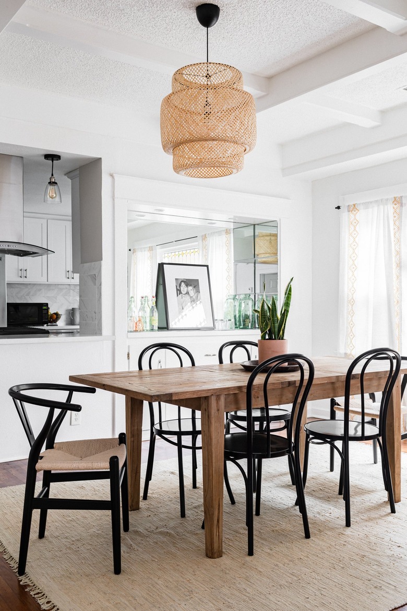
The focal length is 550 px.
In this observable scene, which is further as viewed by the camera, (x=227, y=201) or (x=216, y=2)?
(x=227, y=201)

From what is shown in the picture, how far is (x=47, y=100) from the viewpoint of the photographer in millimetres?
4016

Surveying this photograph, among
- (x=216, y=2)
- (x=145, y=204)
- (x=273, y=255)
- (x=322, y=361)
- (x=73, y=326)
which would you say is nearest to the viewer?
(x=216, y=2)

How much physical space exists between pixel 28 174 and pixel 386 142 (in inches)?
128

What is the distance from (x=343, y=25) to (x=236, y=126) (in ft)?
3.35

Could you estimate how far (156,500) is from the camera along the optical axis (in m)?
3.09

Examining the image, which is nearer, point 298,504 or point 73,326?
point 298,504

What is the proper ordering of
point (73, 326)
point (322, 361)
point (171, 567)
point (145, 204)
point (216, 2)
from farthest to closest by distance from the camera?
point (73, 326) → point (145, 204) → point (322, 361) → point (216, 2) → point (171, 567)

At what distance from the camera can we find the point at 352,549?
2.43 m

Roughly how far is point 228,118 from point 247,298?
2.99 metres

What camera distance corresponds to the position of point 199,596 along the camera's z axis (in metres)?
2.03

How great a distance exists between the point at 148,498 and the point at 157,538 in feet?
1.88

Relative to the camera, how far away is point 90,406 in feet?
13.8

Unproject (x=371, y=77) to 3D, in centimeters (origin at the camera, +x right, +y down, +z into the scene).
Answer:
(112, -152, 367)

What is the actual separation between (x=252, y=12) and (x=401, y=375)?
2.52 metres

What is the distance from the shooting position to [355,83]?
3758 mm

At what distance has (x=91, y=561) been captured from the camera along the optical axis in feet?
7.59

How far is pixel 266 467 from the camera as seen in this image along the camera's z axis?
3.74 metres

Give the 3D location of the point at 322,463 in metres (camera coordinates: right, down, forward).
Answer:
(0.82, 1.10, 3.81)

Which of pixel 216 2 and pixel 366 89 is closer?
pixel 216 2

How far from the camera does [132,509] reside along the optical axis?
2.91 m

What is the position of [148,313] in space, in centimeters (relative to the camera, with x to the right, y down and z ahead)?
(-51, 7, 504)

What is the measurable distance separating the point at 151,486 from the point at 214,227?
326 centimetres
